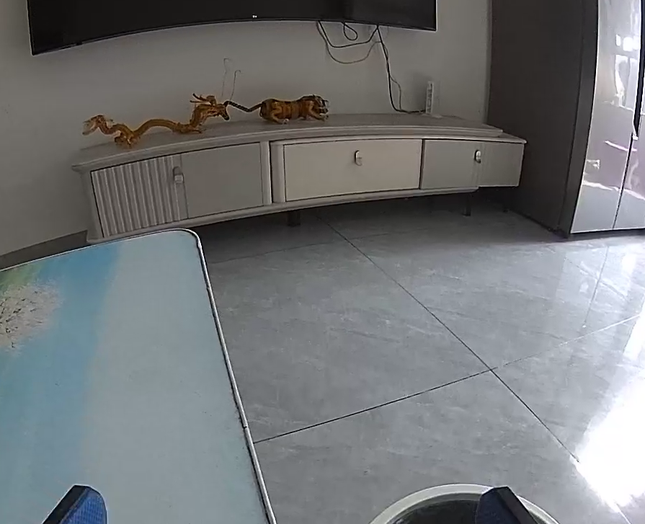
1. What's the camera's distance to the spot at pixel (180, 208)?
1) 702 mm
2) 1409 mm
2
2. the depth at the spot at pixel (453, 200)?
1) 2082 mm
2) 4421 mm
1
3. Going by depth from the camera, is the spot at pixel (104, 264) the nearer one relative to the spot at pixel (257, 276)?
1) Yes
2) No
1
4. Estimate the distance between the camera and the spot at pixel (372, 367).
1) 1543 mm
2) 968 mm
2
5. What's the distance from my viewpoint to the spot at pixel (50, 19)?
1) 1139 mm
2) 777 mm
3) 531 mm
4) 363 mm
1
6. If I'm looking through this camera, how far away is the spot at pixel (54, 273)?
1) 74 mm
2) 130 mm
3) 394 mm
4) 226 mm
3
